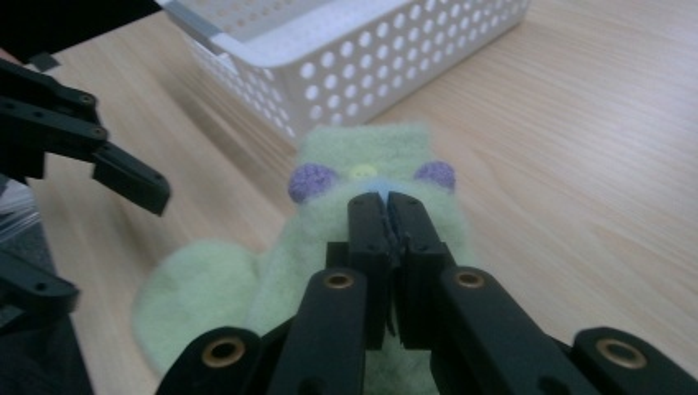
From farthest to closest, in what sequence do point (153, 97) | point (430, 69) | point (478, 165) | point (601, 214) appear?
point (153, 97) > point (430, 69) > point (478, 165) > point (601, 214)

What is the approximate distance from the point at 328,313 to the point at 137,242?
0.217 meters

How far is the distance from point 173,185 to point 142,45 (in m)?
0.243

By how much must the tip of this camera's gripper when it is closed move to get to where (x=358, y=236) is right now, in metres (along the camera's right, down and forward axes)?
(-0.007, 0.002, -0.030)

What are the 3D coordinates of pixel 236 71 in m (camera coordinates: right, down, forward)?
(-0.079, -0.089, 0.253)

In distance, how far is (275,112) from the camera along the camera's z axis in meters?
0.244

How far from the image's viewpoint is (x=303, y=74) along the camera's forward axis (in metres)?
0.206

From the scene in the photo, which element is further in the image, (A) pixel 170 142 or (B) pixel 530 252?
(A) pixel 170 142

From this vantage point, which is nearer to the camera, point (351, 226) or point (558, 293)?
point (351, 226)

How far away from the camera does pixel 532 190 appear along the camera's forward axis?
220mm

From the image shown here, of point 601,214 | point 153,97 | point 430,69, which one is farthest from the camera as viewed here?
point 153,97

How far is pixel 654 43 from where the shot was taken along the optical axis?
0.298 metres

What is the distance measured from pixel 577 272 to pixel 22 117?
277mm

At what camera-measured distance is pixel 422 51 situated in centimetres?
26.4

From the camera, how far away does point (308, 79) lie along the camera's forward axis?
210 mm

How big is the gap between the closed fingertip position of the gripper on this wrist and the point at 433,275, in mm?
40

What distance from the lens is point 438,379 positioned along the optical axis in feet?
0.239

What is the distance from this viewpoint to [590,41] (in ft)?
1.020

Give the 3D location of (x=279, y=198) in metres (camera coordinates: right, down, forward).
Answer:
(-0.046, 0.001, 0.240)

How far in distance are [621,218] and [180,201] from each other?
0.276 m

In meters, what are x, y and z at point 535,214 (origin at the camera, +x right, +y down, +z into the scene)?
(0.110, 0.010, 0.209)

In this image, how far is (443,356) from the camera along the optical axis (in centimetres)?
7.0

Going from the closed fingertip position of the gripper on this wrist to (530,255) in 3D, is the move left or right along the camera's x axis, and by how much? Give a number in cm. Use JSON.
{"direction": "right", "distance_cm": 9.0}

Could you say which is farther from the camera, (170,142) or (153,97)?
(153,97)

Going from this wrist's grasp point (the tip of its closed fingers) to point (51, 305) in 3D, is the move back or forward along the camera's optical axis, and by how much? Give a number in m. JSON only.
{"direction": "forward", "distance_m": 0.018}

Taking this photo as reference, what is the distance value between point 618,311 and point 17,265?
255 mm

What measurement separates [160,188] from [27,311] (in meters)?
0.073
